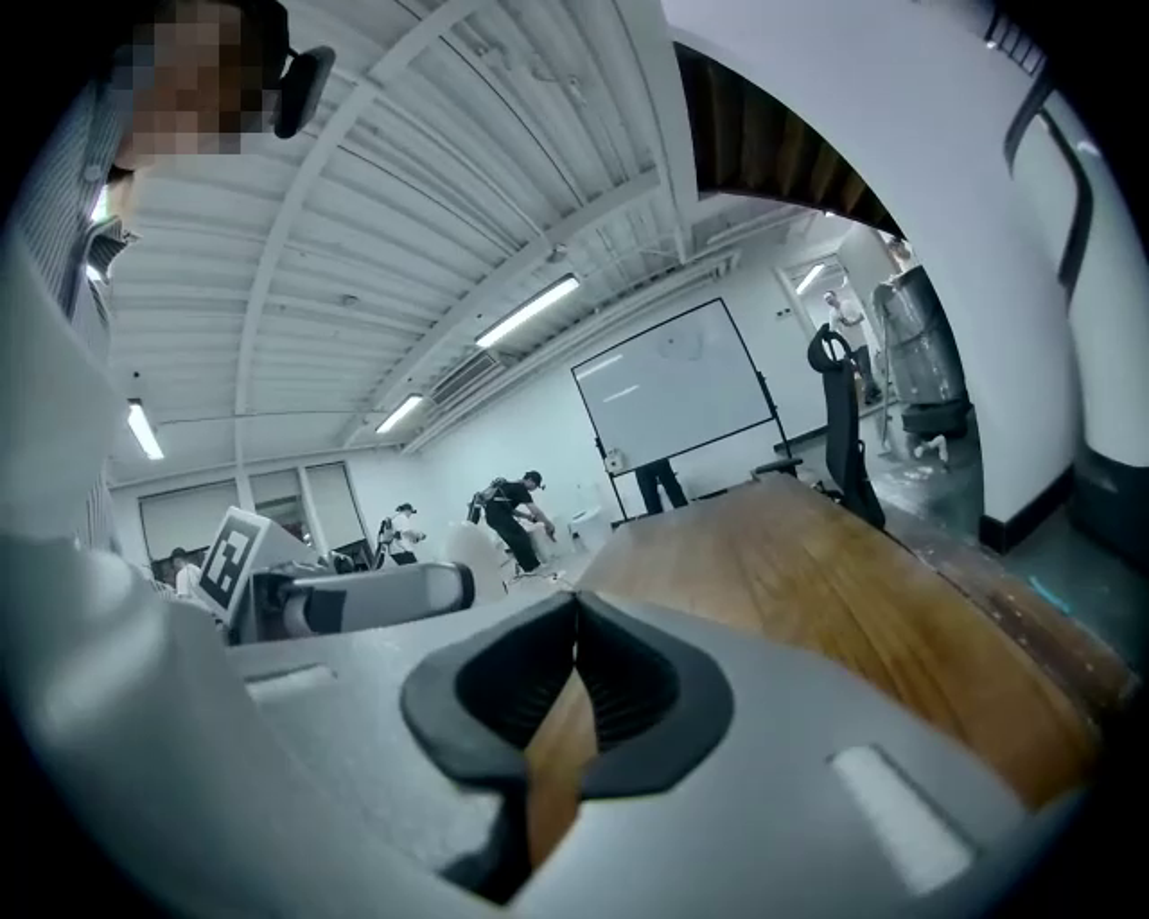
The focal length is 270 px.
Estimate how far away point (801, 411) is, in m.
2.614
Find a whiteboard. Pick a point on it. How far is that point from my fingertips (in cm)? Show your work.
Where the fingertips would meet: at (560, 585), depth ≈ 10.7 cm
Whiteboard: at (684, 385), depth ≈ 174.1 cm
Ahead = object depth − fingertip depth = 174.1 − 10.7 = 163.4 cm
Right of the fingertips ≈ 73.7 cm
Down from the fingertips ≈ -54.9 cm
Total distance = √(ahead² + right² + down²) = √(163.4² + 73.7² + (-54.9)²) = 187.5 cm
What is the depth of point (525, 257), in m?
1.949
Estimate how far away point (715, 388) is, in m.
1.670
